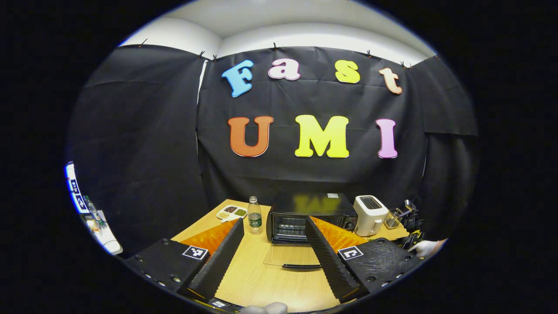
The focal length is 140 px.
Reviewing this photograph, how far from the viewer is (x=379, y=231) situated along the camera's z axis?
0.43 metres

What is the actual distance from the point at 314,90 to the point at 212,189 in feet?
3.46

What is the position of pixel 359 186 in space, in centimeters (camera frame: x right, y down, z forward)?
(52.1, 19.1, 75.7)

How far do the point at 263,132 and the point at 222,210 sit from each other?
1.890 feet

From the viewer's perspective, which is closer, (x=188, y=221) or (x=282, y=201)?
(x=282, y=201)

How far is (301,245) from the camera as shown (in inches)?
17.60

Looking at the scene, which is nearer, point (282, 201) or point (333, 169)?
point (282, 201)

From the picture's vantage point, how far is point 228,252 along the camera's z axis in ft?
0.28

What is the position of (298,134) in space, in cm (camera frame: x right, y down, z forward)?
(12.8, -17.3, 81.7)

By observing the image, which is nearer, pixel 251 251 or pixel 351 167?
pixel 251 251

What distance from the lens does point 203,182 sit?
0.92m

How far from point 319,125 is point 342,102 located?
244 mm

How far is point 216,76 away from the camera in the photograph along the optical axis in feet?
2.71

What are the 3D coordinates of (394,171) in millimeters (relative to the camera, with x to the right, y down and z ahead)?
(791, 84, 693)

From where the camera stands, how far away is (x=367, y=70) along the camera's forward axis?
0.65 meters

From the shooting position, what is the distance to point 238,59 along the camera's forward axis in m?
0.78

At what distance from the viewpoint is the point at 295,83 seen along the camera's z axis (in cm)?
77.1

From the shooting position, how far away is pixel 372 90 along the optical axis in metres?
0.68

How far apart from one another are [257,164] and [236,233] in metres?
0.76

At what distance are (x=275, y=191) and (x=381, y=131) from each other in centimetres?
82.2

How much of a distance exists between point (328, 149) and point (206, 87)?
102.1 centimetres
